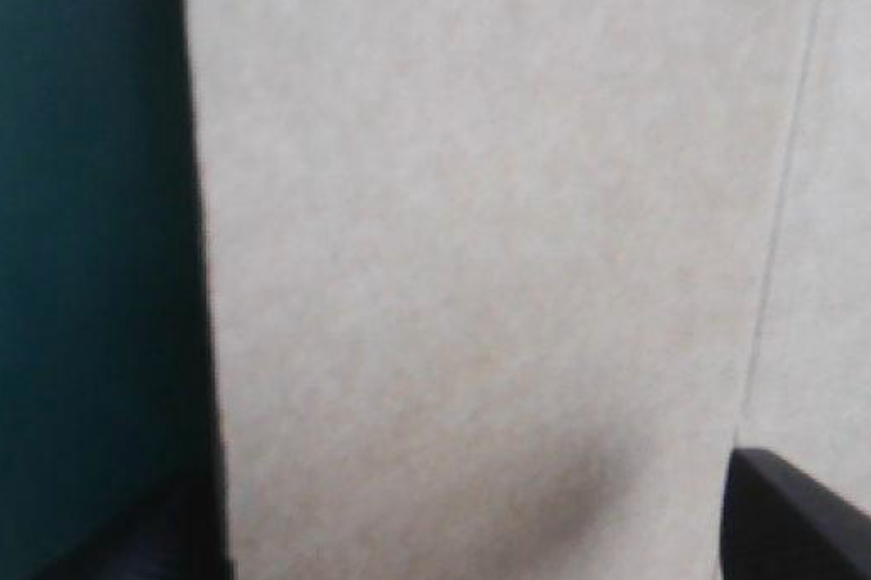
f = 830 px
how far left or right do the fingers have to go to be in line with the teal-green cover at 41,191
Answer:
50 mm left.
